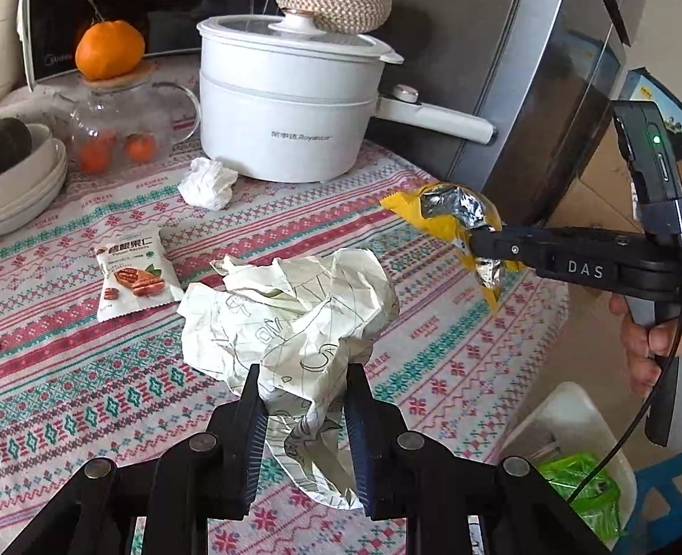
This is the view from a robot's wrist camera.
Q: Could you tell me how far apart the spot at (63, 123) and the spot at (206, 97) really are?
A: About 0.188 m, straight-line.
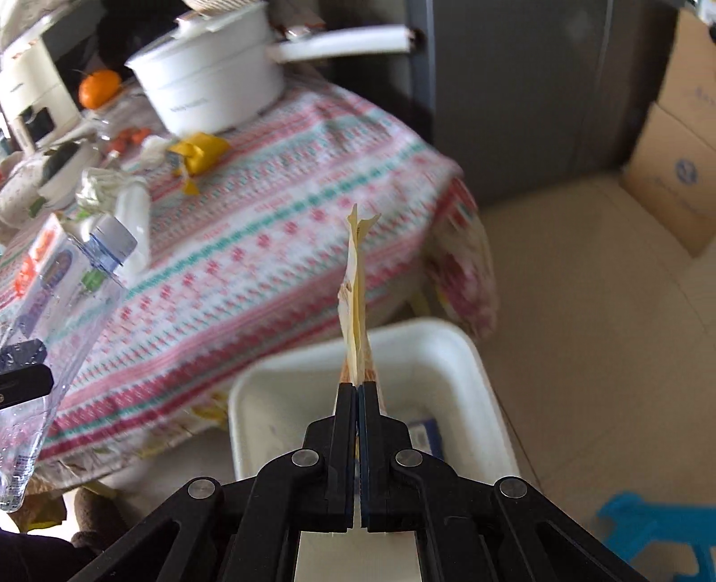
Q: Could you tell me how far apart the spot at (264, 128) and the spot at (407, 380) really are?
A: About 0.392 m, straight-line.
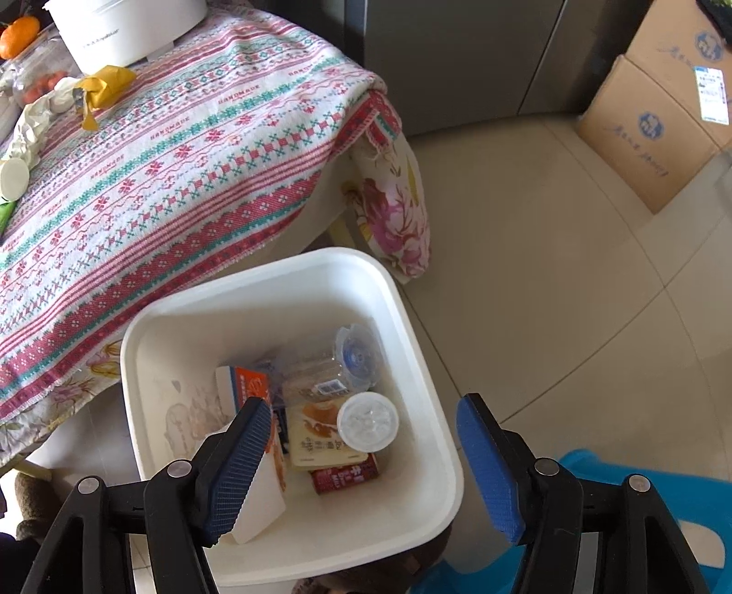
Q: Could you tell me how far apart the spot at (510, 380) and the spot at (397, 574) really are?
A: About 0.336 m, straight-line.
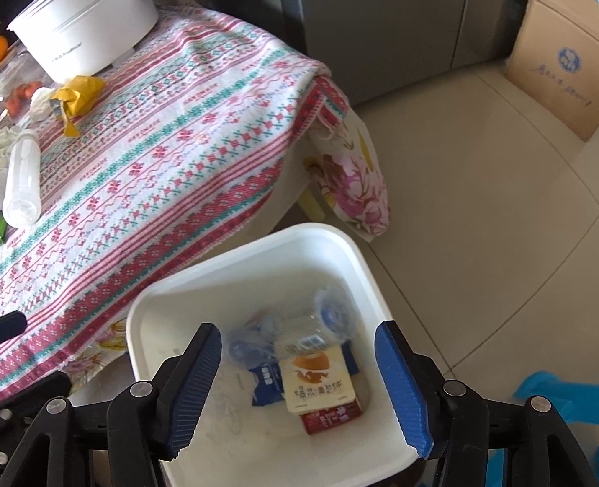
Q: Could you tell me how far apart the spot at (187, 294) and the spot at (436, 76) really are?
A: About 0.813 m, straight-line.
